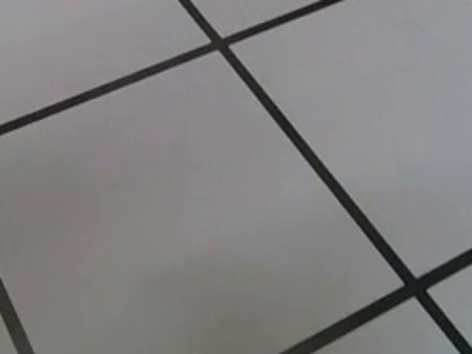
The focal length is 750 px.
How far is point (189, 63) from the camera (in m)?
0.251
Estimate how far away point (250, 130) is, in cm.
23.4
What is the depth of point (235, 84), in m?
0.246
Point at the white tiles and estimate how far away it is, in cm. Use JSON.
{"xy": [126, 195], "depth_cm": 21.9}
